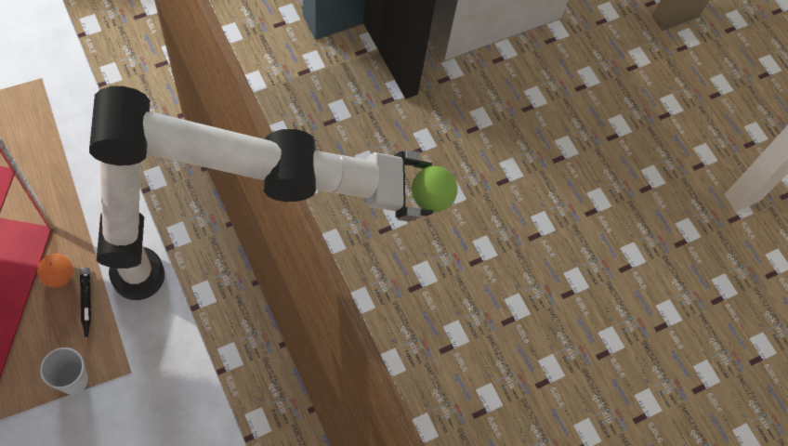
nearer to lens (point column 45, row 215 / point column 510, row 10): point column 45, row 215
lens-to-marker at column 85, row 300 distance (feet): 5.5
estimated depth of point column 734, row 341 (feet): 8.9
